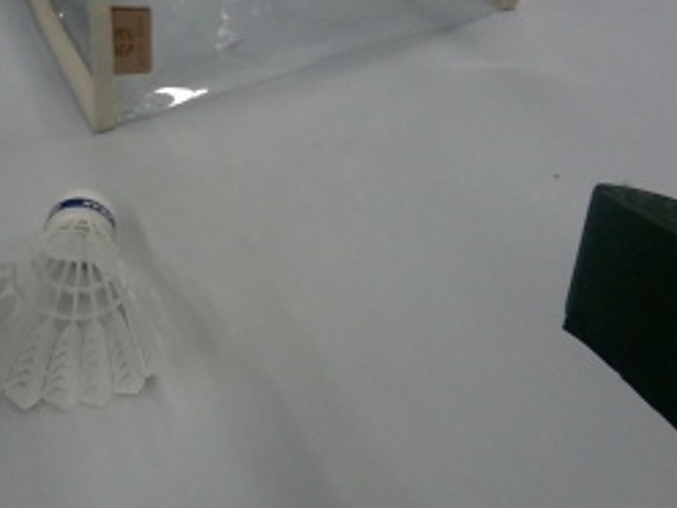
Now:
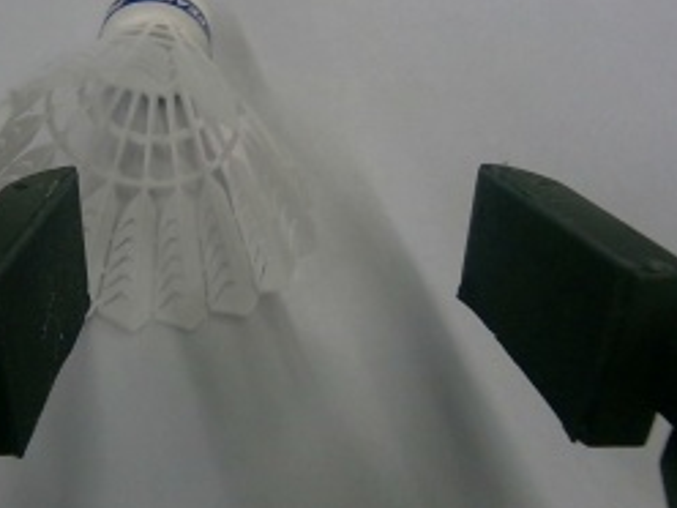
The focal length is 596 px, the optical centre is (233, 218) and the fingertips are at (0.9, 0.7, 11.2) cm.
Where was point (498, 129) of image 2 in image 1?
[296, 271]
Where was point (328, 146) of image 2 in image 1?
[190, 286]
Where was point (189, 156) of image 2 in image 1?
[102, 298]
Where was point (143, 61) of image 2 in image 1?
[72, 241]
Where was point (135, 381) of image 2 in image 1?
[66, 442]
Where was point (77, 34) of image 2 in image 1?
[28, 225]
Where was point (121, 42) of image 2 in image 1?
[58, 233]
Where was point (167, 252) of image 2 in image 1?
[88, 360]
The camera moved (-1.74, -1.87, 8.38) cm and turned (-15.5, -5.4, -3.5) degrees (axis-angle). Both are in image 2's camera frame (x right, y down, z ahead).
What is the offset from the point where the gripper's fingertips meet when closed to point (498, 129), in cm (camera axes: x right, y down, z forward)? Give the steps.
Same point in image 1: (296, 271)
Lens distortion: small
With the camera's turn undone = (296, 271) rotated by (15.5, 5.4, 3.5) degrees = (357, 114)
Disparity in x = 357 - 498 = -141 px
Pixels from centre = 357 - 233 = 124 px
Depth = (focal length × move right - pixels from centre × move ahead) / disparity = (596 × (-1.74) - 124 × 8.38) / (-141) = (-1037.04 - 1039.12) / (-141) = -2076.16 / (-141) = 14.7 cm
Right of the camera = (x - centre x) × depth / focal length = (498 - 233) × 14.7 / 596 = 6.5 cm
Down from the camera = (y - centre y) × depth / focal length = (129 - 218) × 14.7 / 596 = -2.2 cm
Offset = (right, down, depth) - fingertips = (6.5, -2.2, 14.7) - (0.9, 0.7, 11.2) = (5.6, -2.9, 3.5) cm
Would closing now pinch that exact spot? no
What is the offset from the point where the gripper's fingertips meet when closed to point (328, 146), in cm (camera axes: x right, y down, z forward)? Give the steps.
Same point in image 1: (190, 286)
Lens distortion: small
With the camera's turn undone = (190, 286) rotated by (15.5, 5.4, 3.5) degrees = (247, 123)
Disparity in x = 247 - 328 = -81 px
Pixels from centre = 247 - 233 = 14 px
Depth = (focal length × move right - pixels from centre × move ahead) / disparity = (596 × (-1.74) - 14 × 8.38) / (-81) = (-1037.04 - 117.32) / (-81) = -1154.36 / (-81) = 14.3 cm
Right of the camera = (x - centre x) × depth / focal length = (328 - 233) × 14.3 / 596 = 2.3 cm
Down from the camera = (y - centre y) × depth / focal length = (146 - 218) × 14.3 / 596 = -1.7 cm
Offset = (right, down, depth) - fingertips = (2.3, -1.7, 14.3) - (0.9, 0.7, 11.2) = (1.4, -2.4, 3.1) cm
Would closing now pinch that exact spot? no
